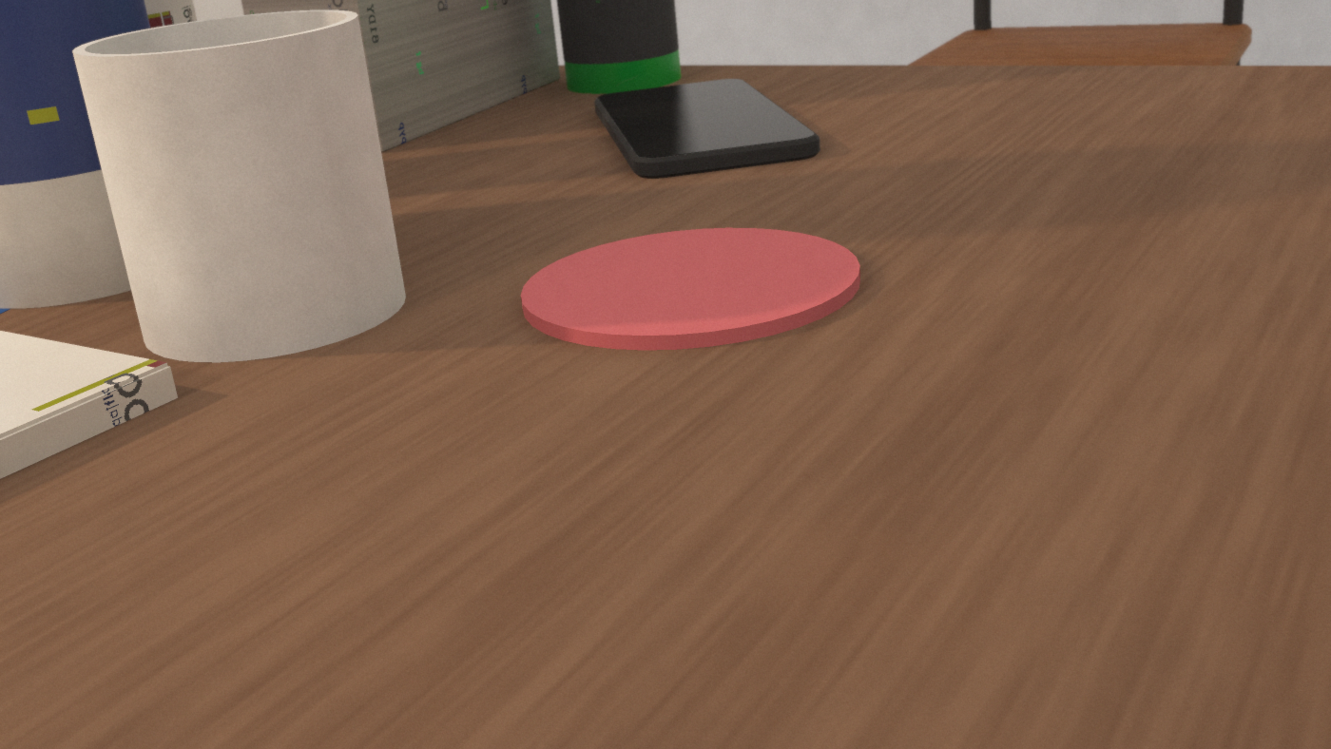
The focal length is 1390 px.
Which one is deeper in the image, the coaster at pixel x=690, y=288 or the phone at pixel x=702, y=128? -> phone
From the camera's point of view, is the mug at pixel x=245, y=182 more than 20 in away? Return a boolean. -> false
Tell which is farther away: the point at x=1060, y=122 or the point at x=246, y=233. -> point at x=1060, y=122
